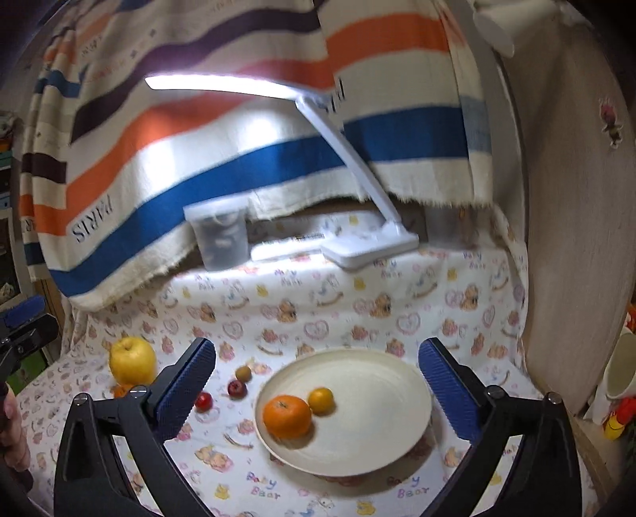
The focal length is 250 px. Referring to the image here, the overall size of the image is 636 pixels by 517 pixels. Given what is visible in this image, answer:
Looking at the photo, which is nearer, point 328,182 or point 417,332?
point 417,332

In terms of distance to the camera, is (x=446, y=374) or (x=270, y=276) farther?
(x=270, y=276)

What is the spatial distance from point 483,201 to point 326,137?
0.678ft

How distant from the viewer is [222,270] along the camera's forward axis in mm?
356

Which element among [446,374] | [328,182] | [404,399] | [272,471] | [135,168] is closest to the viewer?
[446,374]

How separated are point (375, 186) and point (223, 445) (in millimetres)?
375

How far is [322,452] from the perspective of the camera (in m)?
0.195

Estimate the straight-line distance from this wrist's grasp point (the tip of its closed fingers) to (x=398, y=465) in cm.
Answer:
17.4

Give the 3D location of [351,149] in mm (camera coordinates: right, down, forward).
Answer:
(42, -150, 283)

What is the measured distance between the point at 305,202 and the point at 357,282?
0.156m

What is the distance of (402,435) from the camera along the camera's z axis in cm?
19.4

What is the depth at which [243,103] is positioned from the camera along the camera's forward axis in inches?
11.82

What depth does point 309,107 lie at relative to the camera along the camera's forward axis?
0.816ft

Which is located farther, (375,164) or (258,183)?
(258,183)

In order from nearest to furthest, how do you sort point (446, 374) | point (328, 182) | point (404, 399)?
point (446, 374)
point (404, 399)
point (328, 182)

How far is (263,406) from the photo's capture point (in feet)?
0.813

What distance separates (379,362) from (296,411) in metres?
0.138

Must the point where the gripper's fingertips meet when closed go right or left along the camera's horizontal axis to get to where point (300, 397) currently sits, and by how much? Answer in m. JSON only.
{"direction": "left", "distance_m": 0.023}

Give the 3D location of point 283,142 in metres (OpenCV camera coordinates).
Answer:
(-0.052, -0.187, 0.326)

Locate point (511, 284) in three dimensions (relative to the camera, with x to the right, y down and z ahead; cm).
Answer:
(30.1, 2.6, 29.2)

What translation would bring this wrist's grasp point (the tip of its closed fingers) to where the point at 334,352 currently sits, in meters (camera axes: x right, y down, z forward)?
(0.022, 0.083, 0.201)

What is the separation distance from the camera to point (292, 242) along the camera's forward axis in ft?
1.257

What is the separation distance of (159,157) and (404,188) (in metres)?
0.359

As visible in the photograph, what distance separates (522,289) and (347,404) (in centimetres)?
30.2

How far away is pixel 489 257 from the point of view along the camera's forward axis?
0.959ft

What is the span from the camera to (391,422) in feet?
0.712

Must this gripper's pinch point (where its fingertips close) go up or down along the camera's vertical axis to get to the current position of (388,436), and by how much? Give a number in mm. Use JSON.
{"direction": "down", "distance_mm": 136}
